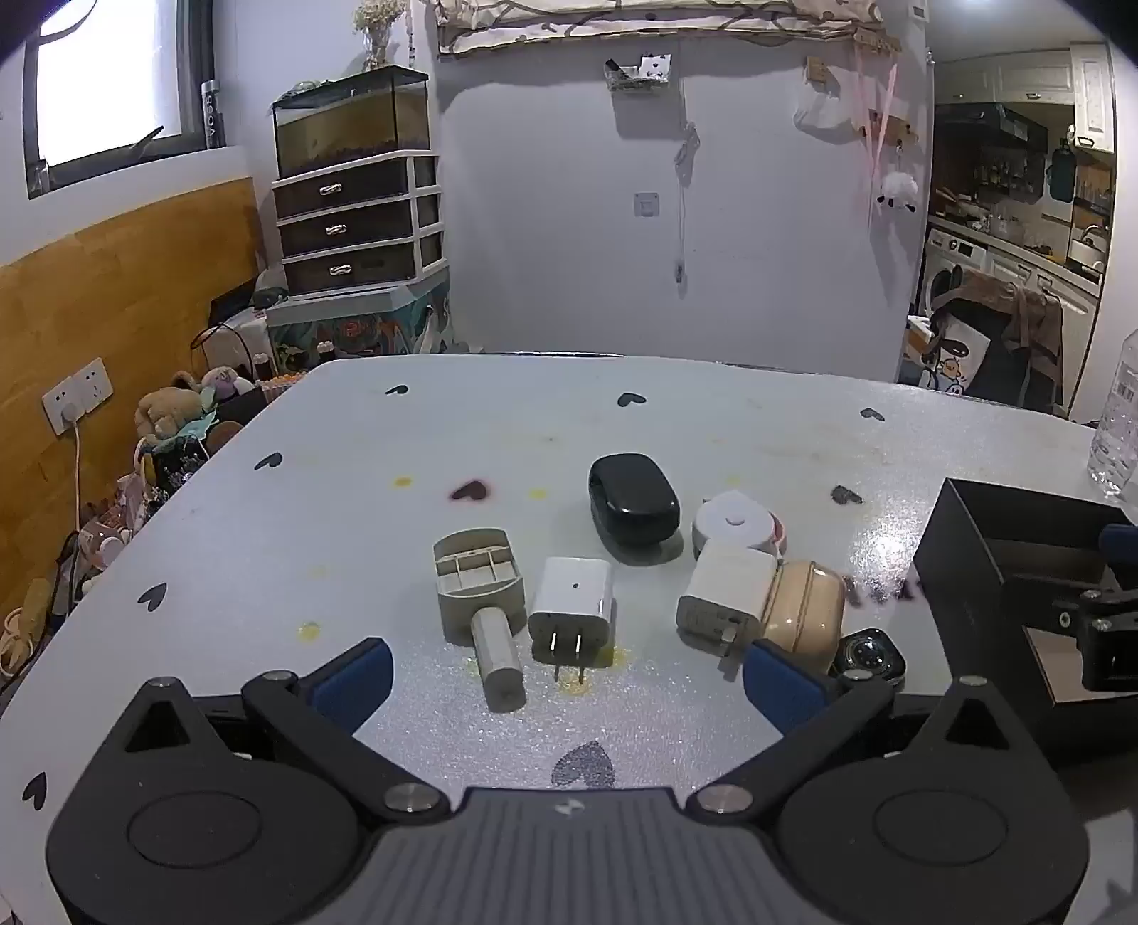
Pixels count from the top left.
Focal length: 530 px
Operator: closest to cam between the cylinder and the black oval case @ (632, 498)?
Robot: the cylinder
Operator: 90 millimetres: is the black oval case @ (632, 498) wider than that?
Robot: no
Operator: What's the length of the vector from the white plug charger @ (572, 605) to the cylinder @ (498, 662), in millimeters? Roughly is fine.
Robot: 48 millimetres
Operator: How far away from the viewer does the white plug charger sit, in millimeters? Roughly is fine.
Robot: 265 millimetres
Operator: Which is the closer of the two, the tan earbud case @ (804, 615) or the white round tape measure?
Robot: the tan earbud case
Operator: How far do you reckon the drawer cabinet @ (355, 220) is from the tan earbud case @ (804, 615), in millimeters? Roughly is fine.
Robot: 1069 millimetres
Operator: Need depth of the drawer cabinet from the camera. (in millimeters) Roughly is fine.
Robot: 888 millimetres
